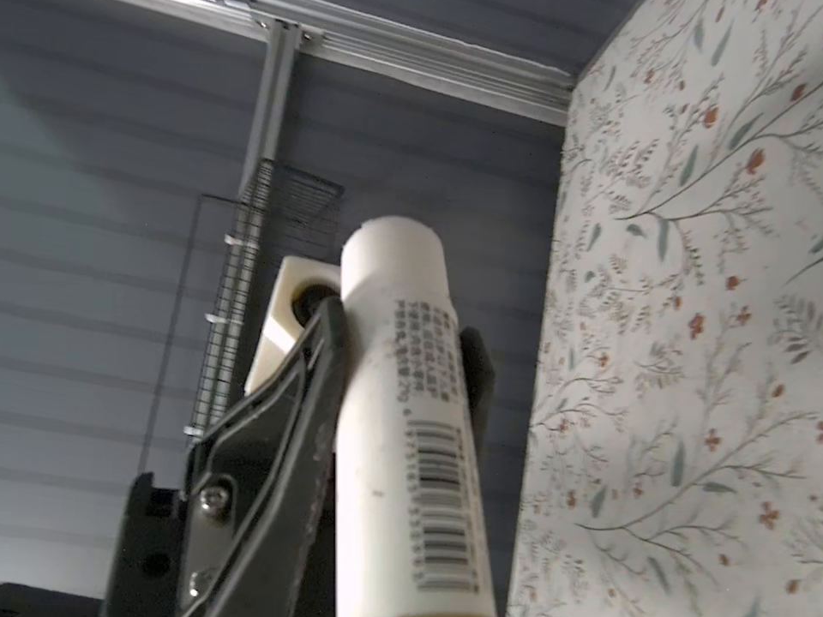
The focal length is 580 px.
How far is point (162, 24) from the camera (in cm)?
71.3
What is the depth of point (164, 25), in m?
0.713
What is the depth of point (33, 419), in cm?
64.7
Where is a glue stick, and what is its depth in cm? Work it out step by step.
Position in the image: (410, 482)
Edge pixels: (336, 494), (480, 490)
Span in pixels = sqrt((480 - 336)^2 + (494 - 490)^2) = 144 px
Real span ≈ 2.3 cm
Distance = focal length * real span / span in pixels = 580 * 2.3 / 144 = 9.3 cm
